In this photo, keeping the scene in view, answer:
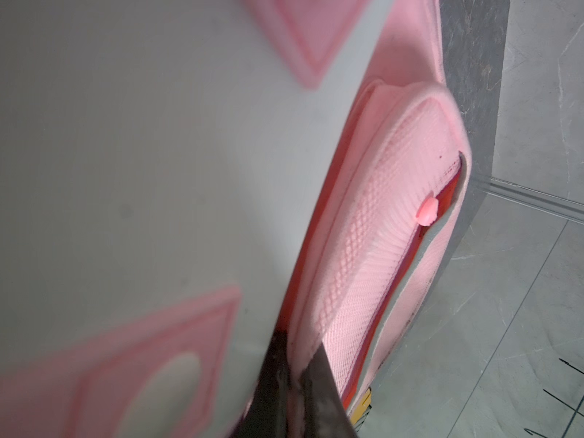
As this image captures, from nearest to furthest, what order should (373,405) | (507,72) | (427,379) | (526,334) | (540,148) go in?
1. (507,72)
2. (540,148)
3. (526,334)
4. (427,379)
5. (373,405)

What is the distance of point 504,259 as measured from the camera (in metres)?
0.684

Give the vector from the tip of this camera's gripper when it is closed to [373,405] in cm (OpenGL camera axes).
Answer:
(25.1, -48.5, -67.1)

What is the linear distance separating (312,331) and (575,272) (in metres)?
0.877

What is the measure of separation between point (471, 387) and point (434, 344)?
0.380 feet

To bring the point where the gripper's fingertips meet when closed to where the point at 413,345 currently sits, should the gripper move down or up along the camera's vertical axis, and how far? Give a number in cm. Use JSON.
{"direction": "down", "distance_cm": 31.1}

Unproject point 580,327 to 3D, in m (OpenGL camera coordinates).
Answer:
(0.679, -0.238, -0.570)

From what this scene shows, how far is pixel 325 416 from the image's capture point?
0.064m

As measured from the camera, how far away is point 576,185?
1.801 feet

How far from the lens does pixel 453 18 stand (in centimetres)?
22.1

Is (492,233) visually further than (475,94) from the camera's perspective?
Yes

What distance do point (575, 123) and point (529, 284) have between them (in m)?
0.411

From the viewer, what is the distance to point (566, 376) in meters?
0.562

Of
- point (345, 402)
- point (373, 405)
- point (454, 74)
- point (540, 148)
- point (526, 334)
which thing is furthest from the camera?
point (373, 405)

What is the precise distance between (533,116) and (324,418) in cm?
63.8

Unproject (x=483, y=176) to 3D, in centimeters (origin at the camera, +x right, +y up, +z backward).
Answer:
(45.3, 9.5, -56.5)

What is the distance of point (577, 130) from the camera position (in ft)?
1.400

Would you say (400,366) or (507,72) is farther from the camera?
(400,366)

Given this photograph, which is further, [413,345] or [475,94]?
[413,345]

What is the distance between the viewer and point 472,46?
27.0cm

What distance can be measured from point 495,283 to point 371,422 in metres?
0.530

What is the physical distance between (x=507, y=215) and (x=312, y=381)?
2.932 ft

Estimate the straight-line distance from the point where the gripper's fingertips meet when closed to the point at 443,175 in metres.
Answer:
0.109

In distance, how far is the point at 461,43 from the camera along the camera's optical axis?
0.251 metres

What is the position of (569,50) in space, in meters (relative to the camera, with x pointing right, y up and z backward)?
(0.392, 0.222, -0.326)

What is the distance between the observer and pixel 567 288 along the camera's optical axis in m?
0.600
